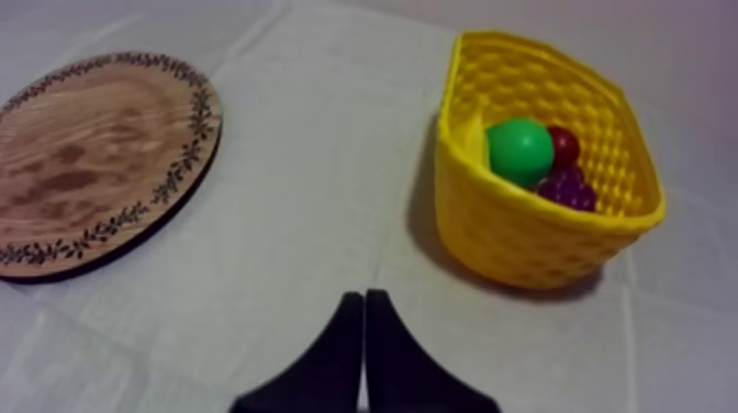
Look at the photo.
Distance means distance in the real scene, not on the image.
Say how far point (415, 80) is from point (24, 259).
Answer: 0.430 m
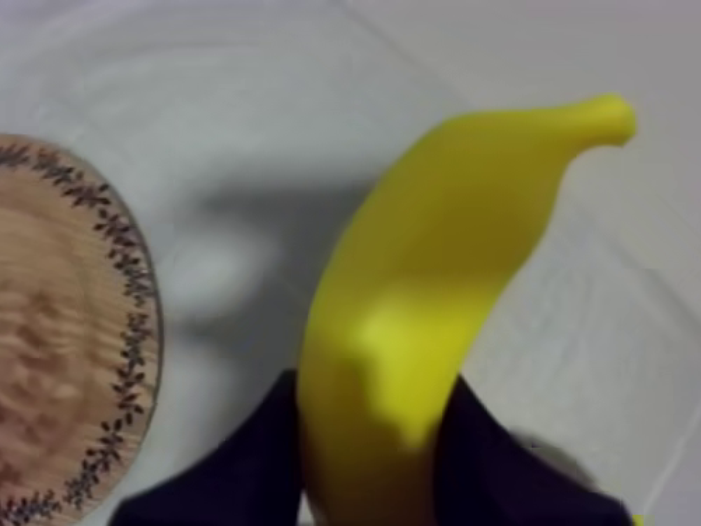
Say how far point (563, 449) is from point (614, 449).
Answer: 0.054 m
